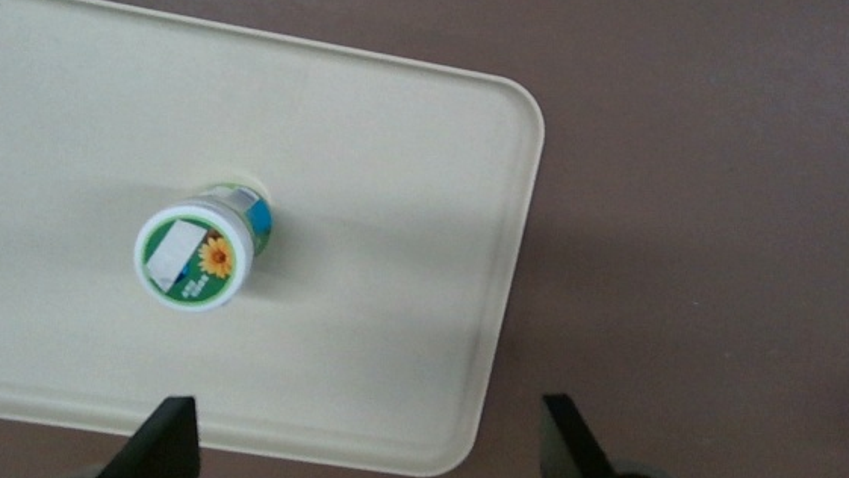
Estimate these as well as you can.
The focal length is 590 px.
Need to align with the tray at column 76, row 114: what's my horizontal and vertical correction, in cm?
left 19 cm and up 8 cm
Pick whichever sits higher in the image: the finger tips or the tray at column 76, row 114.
the tray at column 76, row 114
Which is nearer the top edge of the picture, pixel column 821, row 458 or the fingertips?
the fingertips
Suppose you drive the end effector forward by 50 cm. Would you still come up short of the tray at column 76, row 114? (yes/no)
no
